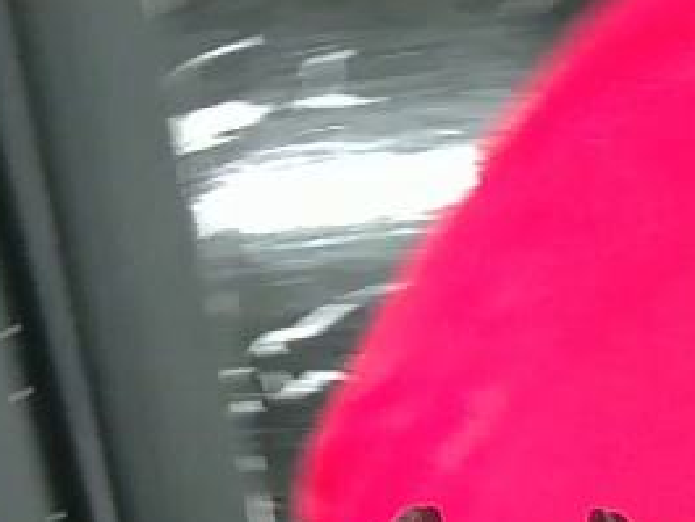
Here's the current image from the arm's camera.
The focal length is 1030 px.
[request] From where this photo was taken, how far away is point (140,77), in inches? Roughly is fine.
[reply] Approximately 8 in
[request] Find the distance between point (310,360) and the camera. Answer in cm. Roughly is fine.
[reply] Approximately 20 cm
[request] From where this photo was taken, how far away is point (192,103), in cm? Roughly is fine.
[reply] Approximately 20 cm
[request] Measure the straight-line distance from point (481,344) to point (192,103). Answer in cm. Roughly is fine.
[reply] Approximately 7 cm
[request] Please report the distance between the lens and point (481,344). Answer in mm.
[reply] Approximately 192 mm
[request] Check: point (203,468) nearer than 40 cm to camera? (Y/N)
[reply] Y
